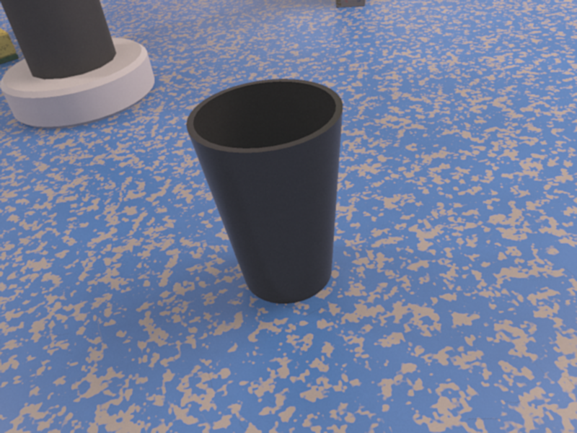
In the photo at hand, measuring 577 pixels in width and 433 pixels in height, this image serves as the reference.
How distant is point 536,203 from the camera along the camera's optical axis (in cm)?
30.4

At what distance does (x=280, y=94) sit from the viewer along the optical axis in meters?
0.250

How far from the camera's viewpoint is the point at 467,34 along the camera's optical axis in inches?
20.70

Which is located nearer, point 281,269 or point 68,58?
point 281,269

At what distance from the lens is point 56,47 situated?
0.437m

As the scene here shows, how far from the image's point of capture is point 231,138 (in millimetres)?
254

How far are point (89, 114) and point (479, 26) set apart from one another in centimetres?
39.8

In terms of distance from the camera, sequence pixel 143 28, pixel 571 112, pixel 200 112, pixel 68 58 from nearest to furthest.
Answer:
pixel 200 112 < pixel 571 112 < pixel 68 58 < pixel 143 28

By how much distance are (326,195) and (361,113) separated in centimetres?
20.6

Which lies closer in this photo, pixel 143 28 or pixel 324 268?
pixel 324 268

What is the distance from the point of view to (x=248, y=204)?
0.217 m

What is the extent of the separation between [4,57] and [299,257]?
543mm

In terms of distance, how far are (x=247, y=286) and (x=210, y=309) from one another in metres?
0.023

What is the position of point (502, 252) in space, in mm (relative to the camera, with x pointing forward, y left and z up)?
(275, -114, -19)

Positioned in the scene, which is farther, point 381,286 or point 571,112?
point 571,112

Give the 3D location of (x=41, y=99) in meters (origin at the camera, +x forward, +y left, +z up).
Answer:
(0.435, 0.207, 0.098)

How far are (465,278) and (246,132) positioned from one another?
13.3 cm

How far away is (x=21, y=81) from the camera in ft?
1.499

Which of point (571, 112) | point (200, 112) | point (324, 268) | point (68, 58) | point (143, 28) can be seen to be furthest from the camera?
point (143, 28)

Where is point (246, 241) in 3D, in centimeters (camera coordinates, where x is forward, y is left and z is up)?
(23.6, 1.9, -1.1)

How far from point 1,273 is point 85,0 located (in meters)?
0.251

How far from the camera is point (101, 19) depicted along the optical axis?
0.458 meters

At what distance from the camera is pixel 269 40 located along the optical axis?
574 mm
